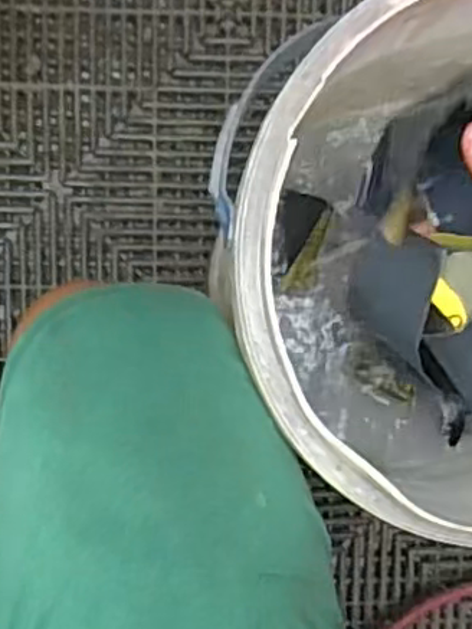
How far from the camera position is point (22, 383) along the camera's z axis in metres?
0.408

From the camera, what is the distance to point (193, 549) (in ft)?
1.217

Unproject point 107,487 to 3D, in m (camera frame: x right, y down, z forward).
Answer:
(-0.061, 0.081, 0.371)

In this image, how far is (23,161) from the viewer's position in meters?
0.708

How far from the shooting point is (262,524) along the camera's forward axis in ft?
1.294

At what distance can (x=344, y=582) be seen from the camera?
736 millimetres

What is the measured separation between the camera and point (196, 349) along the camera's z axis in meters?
0.410

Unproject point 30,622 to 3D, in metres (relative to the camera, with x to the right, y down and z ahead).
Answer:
(-0.105, 0.157, 0.389)

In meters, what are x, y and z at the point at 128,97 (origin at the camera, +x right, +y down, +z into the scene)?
(-0.092, -0.176, 0.722)

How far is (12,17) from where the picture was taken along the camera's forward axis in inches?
27.92

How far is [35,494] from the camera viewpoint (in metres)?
0.389

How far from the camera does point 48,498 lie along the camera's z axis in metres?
0.384
